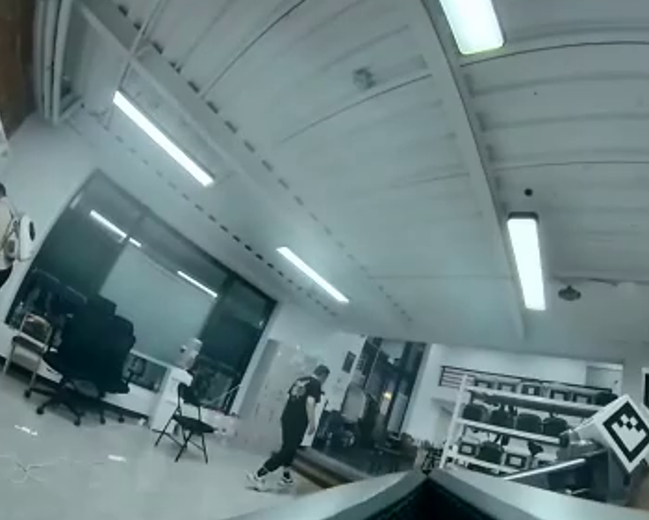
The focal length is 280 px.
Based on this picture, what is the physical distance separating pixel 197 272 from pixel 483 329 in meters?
4.69

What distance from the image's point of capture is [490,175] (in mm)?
1747

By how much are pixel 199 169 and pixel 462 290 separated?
314.7cm

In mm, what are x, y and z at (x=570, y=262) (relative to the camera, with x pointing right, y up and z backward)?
(2179, 113, -1950)

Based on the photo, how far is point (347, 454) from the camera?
14.840 feet

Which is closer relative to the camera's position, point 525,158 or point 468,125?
point 468,125

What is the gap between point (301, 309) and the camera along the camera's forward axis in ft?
17.77

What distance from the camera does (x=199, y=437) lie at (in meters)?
3.55

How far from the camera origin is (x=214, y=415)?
4093 mm

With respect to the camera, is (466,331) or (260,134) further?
(466,331)

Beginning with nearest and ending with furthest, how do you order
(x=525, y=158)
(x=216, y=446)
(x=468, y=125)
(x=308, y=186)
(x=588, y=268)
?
(x=468, y=125), (x=525, y=158), (x=588, y=268), (x=308, y=186), (x=216, y=446)

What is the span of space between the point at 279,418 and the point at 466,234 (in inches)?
166.04

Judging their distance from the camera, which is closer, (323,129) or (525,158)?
(525,158)

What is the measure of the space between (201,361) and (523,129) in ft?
16.86

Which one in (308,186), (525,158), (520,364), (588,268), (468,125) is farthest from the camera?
(520,364)

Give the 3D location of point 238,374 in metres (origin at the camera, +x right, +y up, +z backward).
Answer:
(-1.641, -1.954, -4.936)

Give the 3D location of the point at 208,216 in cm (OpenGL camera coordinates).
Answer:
(-176.2, 69.5, -452.9)

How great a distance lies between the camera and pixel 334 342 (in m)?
5.38

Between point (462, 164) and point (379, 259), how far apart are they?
175.3 centimetres

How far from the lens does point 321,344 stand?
17.493ft

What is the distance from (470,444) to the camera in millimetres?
2557

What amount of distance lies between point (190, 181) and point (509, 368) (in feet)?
19.55

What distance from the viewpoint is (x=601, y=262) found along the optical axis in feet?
5.66
